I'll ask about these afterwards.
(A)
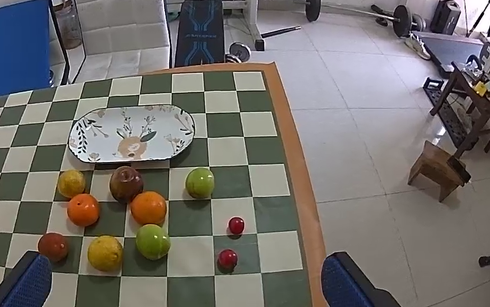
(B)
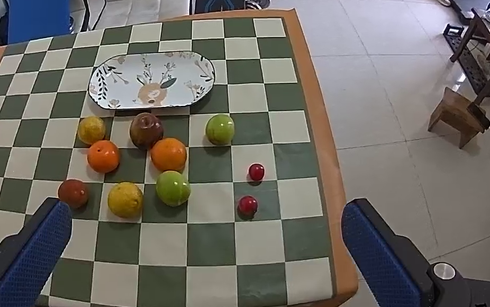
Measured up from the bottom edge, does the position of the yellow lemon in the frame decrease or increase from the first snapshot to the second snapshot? Increase
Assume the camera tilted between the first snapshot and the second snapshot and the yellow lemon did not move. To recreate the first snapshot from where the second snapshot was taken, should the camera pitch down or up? Up
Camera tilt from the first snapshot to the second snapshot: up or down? Down
